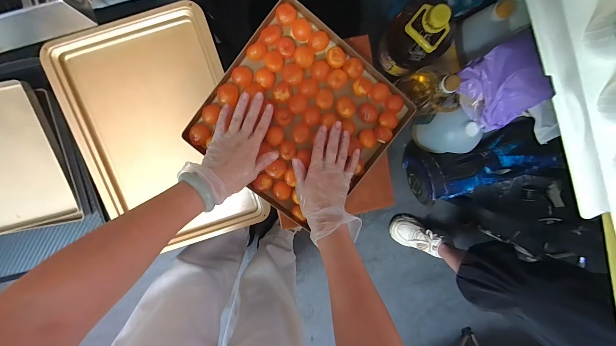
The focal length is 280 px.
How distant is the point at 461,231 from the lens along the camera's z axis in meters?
1.296

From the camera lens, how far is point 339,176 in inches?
17.57

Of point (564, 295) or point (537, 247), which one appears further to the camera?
point (537, 247)

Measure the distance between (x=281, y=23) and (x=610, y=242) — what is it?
1.881 ft

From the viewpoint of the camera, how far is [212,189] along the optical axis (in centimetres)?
37.1

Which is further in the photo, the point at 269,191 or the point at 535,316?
the point at 535,316

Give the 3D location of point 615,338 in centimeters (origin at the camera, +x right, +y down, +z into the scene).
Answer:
(50.2, 27.0, 46.0)

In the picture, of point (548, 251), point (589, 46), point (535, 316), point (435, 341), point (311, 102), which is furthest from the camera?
point (435, 341)

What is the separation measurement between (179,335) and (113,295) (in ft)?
0.946

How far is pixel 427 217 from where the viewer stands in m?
1.209

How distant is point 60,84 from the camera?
1.908ft

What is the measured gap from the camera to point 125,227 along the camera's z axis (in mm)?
294

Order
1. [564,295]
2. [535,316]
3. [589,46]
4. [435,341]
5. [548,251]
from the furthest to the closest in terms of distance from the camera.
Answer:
[435,341]
[548,251]
[535,316]
[564,295]
[589,46]

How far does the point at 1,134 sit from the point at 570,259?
167.1 centimetres

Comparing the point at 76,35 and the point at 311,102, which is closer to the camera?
the point at 311,102

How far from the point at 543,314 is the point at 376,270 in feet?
2.199

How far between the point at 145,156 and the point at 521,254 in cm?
144.9

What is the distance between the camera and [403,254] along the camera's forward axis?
4.042 ft

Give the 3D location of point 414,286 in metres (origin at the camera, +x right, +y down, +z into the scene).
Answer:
(0.490, 0.521, 1.299)

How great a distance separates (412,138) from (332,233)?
0.859 meters

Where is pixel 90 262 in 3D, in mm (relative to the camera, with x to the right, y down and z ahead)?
(-198, 82, 257)

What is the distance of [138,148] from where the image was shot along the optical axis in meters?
0.635

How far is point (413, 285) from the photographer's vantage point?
4.265 ft
